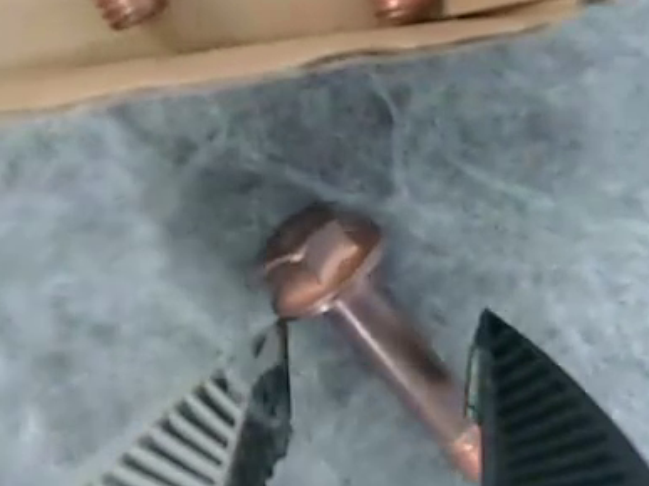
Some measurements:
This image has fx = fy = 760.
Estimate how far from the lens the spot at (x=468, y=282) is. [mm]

138 millimeters

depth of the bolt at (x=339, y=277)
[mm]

119 millimeters

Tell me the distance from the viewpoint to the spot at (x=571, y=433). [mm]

100 millimeters

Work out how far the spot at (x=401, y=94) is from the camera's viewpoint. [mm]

128 millimeters

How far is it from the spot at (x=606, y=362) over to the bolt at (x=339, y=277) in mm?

62 millimeters

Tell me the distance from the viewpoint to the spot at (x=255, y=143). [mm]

126 millimeters

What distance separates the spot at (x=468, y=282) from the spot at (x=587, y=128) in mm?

35 millimeters

